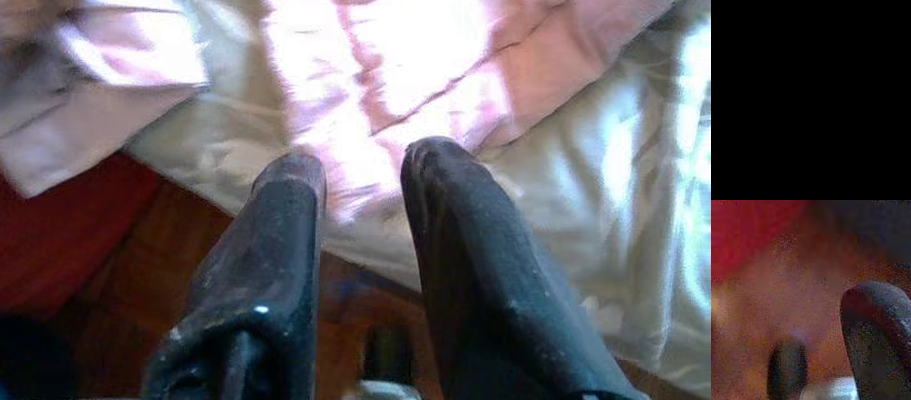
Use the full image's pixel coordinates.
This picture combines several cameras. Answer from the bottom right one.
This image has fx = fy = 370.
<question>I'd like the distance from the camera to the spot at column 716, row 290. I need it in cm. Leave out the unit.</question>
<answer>65.2</answer>
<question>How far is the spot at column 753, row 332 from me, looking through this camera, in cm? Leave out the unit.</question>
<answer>66.6</answer>
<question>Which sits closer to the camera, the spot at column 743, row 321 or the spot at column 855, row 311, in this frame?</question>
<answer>spot at column 855, row 311</answer>
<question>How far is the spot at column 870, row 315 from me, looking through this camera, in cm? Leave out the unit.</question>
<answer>8.8</answer>
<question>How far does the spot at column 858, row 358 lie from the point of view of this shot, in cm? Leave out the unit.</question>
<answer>9.8</answer>
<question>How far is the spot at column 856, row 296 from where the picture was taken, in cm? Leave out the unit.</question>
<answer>9.8</answer>
